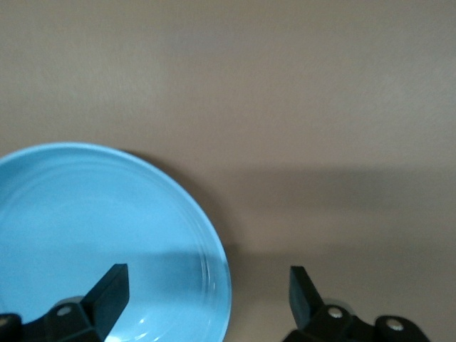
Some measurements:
1. how far forward must the claw go to be level with the blue plate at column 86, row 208
Report lengths in cm.
3.8 centimetres.
2. wrist cam says up or down from the gripper axis for the blue plate?
Head up to aim at the blue plate.
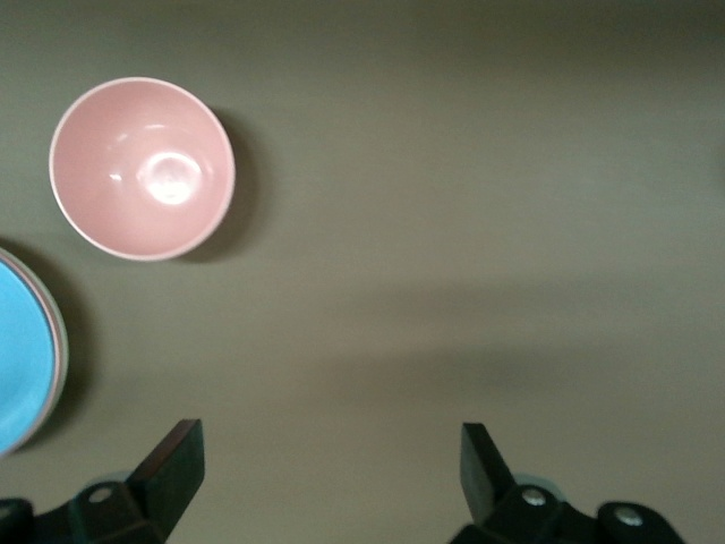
3. how far forward must the claw go to be level with the pink bowl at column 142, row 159
Report lengths in cm.
22.3 centimetres.
4. wrist cam says up or down from the gripper axis for the pink bowl?
Head up to aim at the pink bowl.
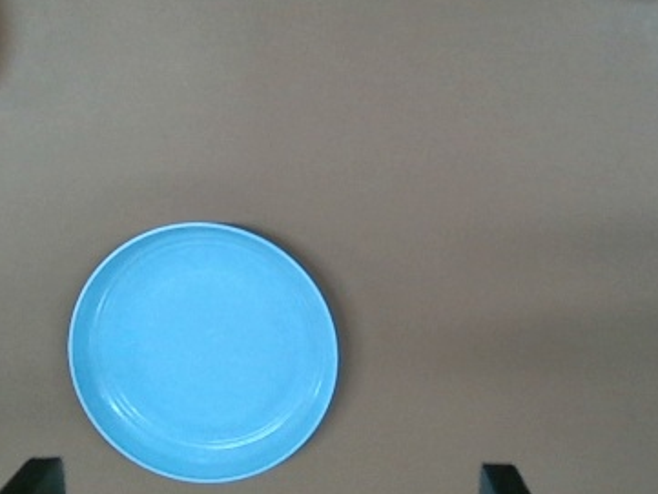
5. how far forward must the claw go to be level with the blue plate at column 201, row 330
Report lengths in cm.
36.8 centimetres.
